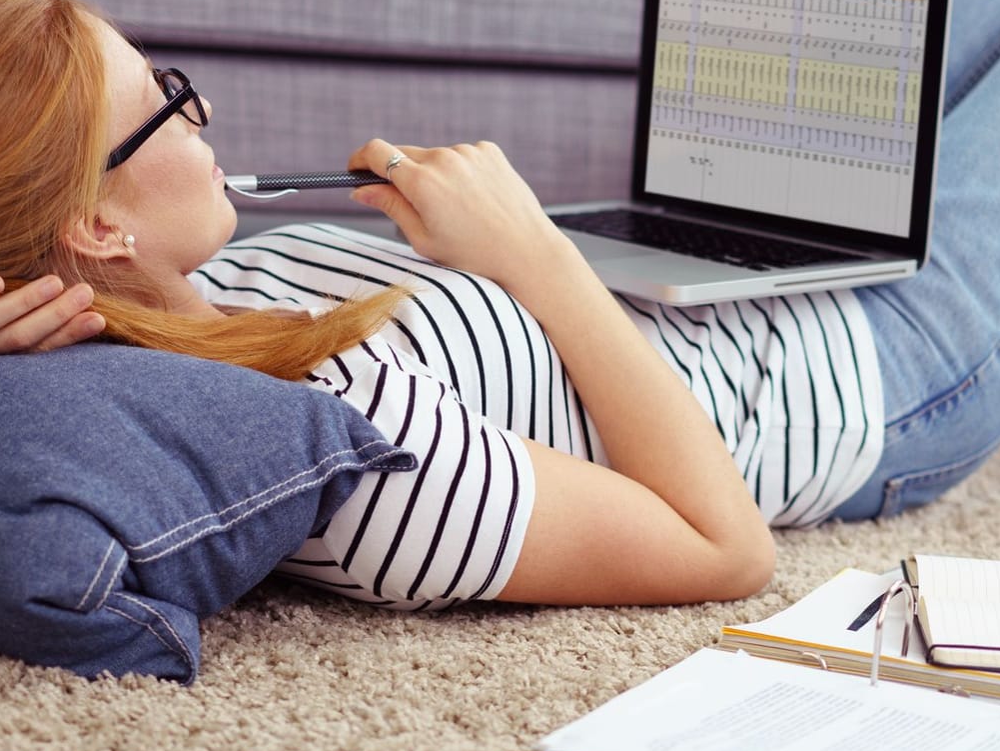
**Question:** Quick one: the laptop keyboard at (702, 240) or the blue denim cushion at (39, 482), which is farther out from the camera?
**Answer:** the laptop keyboard

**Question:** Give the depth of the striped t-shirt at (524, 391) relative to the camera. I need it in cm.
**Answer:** approximately 183.1cm

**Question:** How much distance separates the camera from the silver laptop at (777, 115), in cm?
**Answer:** approximately 213.2cm

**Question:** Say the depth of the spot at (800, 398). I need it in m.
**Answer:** approximately 1.961m

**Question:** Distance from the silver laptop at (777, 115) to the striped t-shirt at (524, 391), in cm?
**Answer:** approximately 41.7cm

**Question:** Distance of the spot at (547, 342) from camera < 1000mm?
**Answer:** nope

